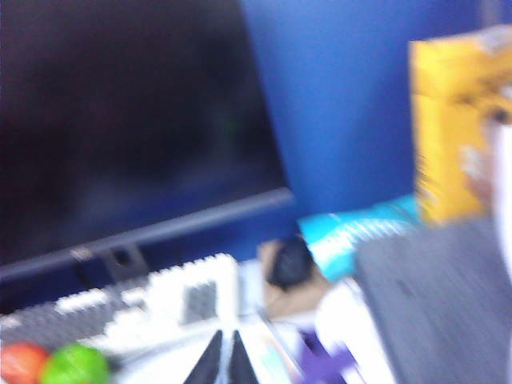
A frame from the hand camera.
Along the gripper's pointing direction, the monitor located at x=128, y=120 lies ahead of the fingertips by 36.1 centimeters.
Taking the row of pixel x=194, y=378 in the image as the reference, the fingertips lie above it.
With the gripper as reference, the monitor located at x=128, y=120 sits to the left.
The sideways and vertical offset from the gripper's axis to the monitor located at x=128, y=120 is 16.1 centimeters to the left and 7.8 centimeters down.
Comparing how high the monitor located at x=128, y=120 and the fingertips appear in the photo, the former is higher.
